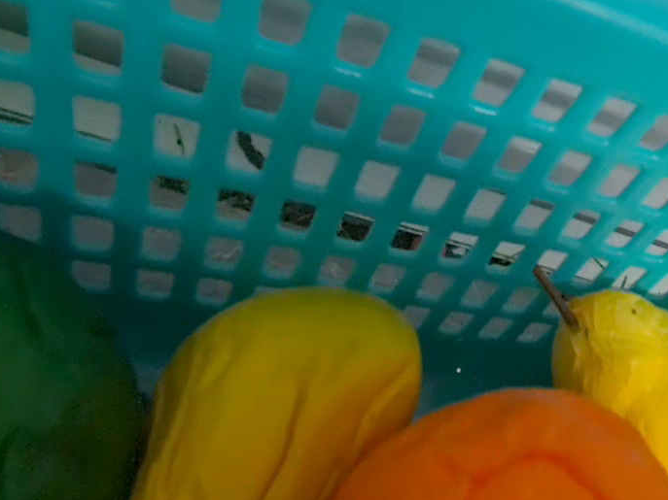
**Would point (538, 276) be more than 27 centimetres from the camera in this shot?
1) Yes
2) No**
2) No

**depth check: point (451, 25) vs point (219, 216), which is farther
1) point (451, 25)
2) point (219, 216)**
2) point (219, 216)

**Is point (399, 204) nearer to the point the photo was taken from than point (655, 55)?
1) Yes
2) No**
2) No

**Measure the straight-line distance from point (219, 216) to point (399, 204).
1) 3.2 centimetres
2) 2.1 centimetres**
1) 3.2 centimetres

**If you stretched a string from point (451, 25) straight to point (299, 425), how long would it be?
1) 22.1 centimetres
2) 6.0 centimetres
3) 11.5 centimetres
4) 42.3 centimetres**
2) 6.0 centimetres

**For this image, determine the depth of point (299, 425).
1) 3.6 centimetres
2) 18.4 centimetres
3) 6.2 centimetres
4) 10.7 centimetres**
4) 10.7 centimetres

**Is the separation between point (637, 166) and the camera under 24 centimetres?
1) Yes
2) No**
1) Yes

